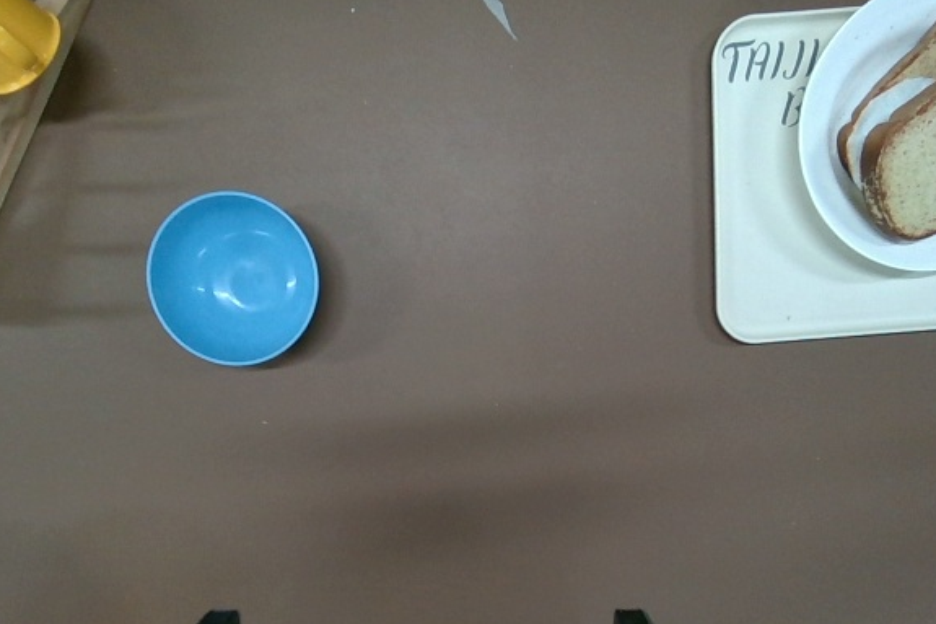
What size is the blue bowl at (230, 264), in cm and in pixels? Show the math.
Actual size: about 13.4 cm
Opposite edges: (169, 216), (295, 341)
Size in the image = sqrt((295 - 169)^2 + (341 - 216)^2) = 177 px
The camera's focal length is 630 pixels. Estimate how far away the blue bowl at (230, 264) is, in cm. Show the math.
Distance from the camera = focal length * actual size / size in the image = 630 * 13.4 / 177 = 47.7 cm
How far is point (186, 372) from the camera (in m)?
0.55
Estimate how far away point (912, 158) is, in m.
0.47
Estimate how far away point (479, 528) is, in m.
0.57
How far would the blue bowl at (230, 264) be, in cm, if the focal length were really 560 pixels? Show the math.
Distance from the camera = focal length * actual size / size in the image = 560 * 13.4 / 177 = 42.4 cm
